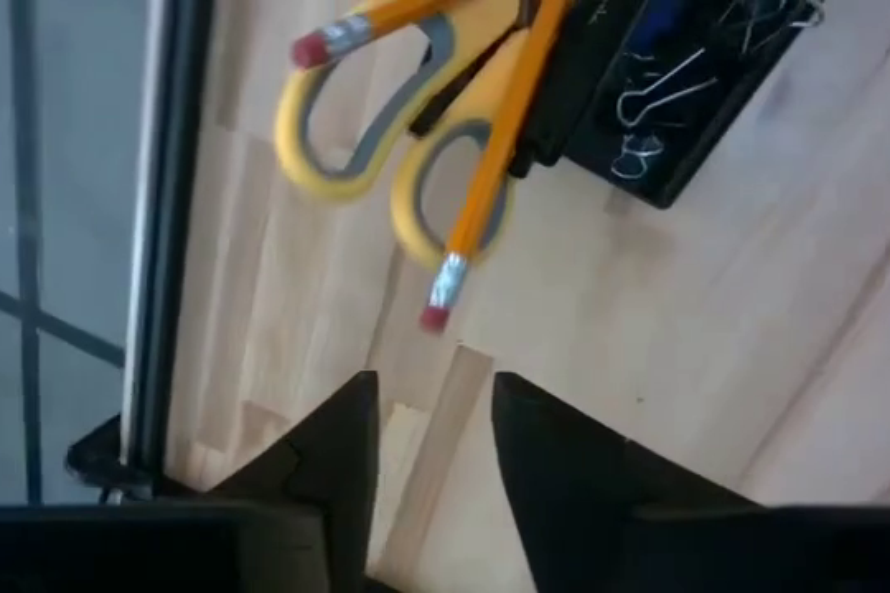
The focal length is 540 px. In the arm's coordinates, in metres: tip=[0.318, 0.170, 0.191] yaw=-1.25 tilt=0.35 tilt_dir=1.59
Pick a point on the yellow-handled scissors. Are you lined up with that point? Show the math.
Yellow-handled scissors: at (452, 32)
Where the gripper would land: (526, 255)
Offset right in the picture: about -0.014 m
Offset up in the picture: about 0.084 m
Picture right, in the arm's axes = (cos(yaw), sin(yaw)) = (cos(-1.25), sin(-1.25)) = (0.315, -0.949)
Picture up, in the arm's axes = (-sin(yaw), cos(yaw)) = (0.949, 0.315)
Move = offset right * picture right + offset up * picture up = -0.014 * (0.315, -0.949) + 0.084 * (0.949, 0.315) = (0.075, 0.040) m
Goal = tip + move = (0.318, 0.170) + (0.075, 0.040) = (0.393, 0.210) m
Length of the move = sqrt(0.075^2 + 0.040^2) = 0.085 m
Lined up (within 0.02 m)? 0.085 >= 0.02, so no
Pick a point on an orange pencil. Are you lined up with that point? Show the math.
Orange pencil: at (462, 246)
Where the gripper would land: (526, 255)
Offset right in the picture: about -0.006 m
Offset up in the picture: about 0.024 m
Picture right, in the arm's axes = (cos(yaw), sin(yaw)) = (cos(-1.25), sin(-1.25)) = (0.315, -0.949)
Picture up, in the arm's axes = (-sin(yaw), cos(yaw)) = (0.949, 0.315)
Move = offset right * picture right + offset up * picture up = -0.006 * (0.315, -0.949) + 0.024 * (0.949, 0.315) = (0.021, 0.013) m
Goal = tip + move = (0.318, 0.170) + (0.021, 0.013) = (0.339, 0.183) m
Length of the move = sqrt(0.021^2 + 0.013^2) = 0.025 m
Lined up (within 0.02 m)? 0.025 >= 0.02, so no
